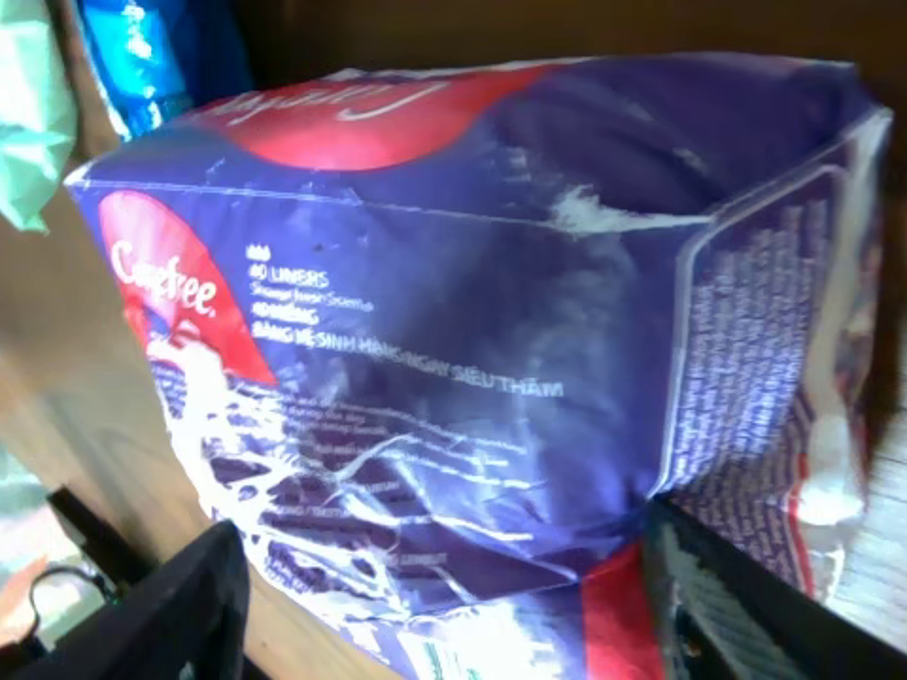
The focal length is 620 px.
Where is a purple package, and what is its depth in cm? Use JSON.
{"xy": [496, 280], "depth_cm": 6.6}
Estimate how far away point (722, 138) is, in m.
0.064
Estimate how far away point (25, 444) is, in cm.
69.6
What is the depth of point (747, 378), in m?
0.068
